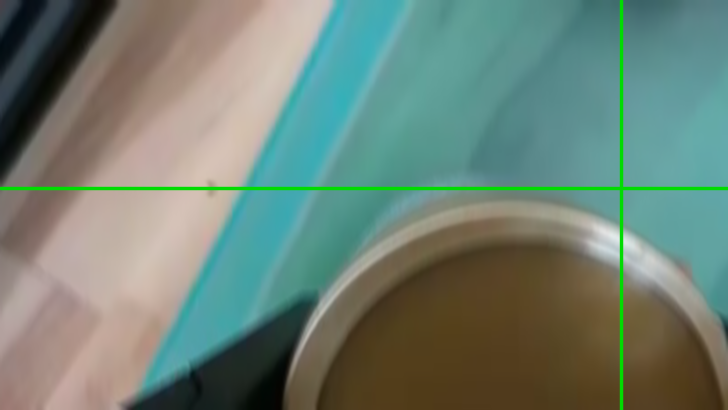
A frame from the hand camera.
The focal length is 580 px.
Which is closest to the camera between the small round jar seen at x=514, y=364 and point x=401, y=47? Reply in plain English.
That would be the small round jar seen at x=514, y=364.
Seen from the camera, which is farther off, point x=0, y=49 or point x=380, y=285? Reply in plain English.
Point x=0, y=49, it's more distant.
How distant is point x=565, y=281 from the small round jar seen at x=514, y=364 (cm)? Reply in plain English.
Just about 1.3 centimeters.
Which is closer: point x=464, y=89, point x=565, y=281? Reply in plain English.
Should be point x=565, y=281.
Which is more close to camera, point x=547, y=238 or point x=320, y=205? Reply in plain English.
The nearer one is point x=547, y=238.
